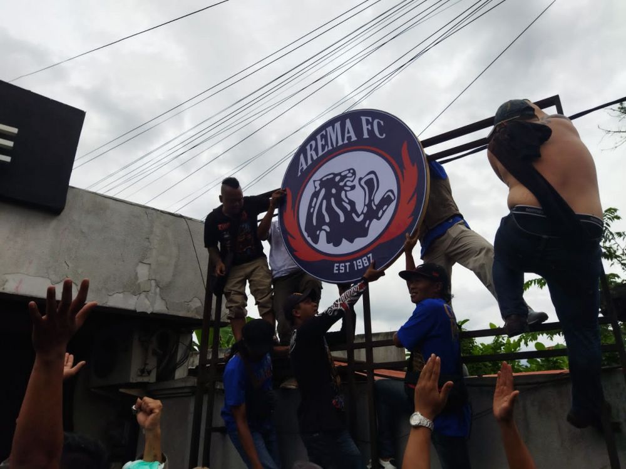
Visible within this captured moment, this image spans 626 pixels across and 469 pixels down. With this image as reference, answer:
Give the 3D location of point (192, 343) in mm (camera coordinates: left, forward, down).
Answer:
(1579, 7191, 1431)

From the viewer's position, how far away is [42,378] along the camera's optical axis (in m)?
1.50

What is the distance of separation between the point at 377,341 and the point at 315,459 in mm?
906

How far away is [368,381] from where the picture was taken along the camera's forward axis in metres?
3.89

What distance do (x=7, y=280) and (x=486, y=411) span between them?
15.8 ft

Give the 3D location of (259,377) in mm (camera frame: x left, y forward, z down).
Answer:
(401, 4113, 1072)

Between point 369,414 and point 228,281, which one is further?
point 228,281

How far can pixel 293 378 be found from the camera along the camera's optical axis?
15.0ft

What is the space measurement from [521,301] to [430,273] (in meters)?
0.59

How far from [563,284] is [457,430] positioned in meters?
1.03

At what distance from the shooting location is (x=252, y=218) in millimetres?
5207

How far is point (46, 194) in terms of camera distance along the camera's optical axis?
612 cm

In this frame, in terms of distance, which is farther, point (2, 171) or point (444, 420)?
point (2, 171)

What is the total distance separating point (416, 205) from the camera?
149 inches

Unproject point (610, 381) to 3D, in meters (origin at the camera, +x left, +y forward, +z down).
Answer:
(-1.70, 3.14, 0.84)

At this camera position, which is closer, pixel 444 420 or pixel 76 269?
pixel 444 420

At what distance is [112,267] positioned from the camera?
640 cm

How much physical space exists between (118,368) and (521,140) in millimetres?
5337

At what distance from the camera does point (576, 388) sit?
10.0 ft

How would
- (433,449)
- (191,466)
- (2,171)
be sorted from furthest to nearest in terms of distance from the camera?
(2,171) > (191,466) > (433,449)

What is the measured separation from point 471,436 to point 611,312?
1.15 meters

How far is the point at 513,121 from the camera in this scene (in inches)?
134

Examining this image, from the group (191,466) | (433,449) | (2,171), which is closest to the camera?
(433,449)
